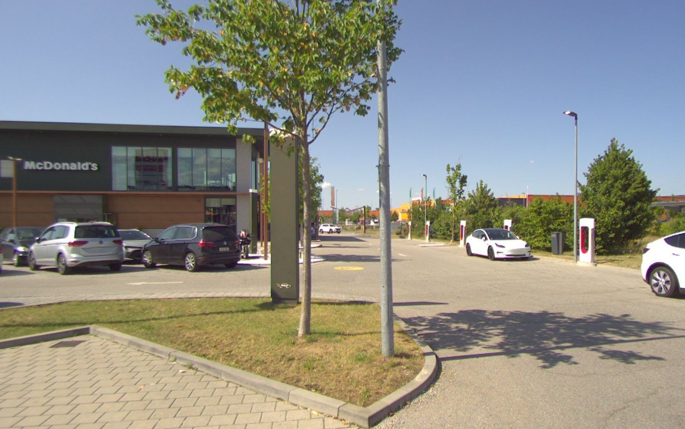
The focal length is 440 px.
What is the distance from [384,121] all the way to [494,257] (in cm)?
1674

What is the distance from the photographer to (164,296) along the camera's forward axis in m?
8.97

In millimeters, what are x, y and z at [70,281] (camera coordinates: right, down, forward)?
(-7449, 1788, 12501)

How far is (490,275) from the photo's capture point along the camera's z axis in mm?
13518

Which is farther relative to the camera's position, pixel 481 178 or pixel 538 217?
pixel 481 178

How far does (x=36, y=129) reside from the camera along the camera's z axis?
119 ft

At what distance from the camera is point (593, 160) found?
2336 cm

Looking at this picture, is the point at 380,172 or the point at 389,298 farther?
the point at 389,298

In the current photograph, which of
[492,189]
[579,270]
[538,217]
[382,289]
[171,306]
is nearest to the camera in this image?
[171,306]

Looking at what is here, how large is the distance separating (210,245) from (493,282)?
8949mm

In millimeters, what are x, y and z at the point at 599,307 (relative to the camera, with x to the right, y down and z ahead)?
(4892, 1709, 8031)

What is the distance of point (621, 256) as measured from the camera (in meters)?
18.5

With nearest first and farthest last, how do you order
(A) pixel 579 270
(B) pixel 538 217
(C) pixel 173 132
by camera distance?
(A) pixel 579 270 → (B) pixel 538 217 → (C) pixel 173 132

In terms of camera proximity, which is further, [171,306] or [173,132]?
[173,132]

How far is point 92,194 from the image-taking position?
3746 cm

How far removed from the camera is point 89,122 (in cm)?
3658

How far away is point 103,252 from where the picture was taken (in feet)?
49.2

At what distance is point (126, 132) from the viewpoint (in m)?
37.1

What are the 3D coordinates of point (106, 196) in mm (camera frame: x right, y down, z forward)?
(-19752, -1396, 38251)

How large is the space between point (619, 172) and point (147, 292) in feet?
74.2

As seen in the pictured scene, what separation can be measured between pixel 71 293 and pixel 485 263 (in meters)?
14.1

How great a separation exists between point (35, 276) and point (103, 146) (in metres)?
27.3

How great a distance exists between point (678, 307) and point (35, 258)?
19290 millimetres
